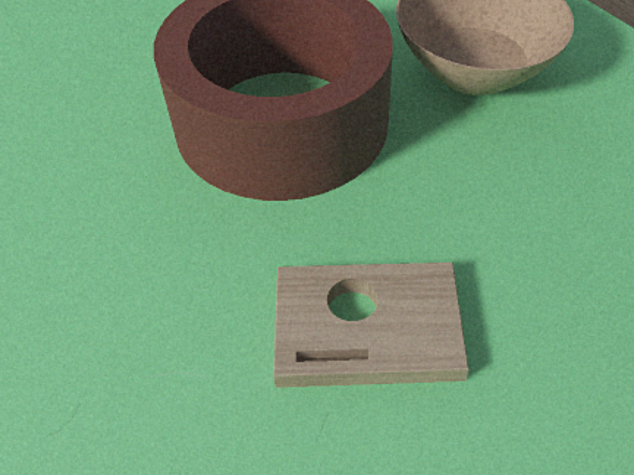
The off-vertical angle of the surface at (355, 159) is 0°.
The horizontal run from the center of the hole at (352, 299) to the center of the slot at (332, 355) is 26 millimeters.
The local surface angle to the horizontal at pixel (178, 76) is 0°.
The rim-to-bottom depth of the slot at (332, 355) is 6 millimeters.
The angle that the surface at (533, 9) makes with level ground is 59°.
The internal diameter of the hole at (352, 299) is 20 millimeters.
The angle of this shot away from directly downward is 38°.
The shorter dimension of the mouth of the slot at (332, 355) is 5 millimeters.
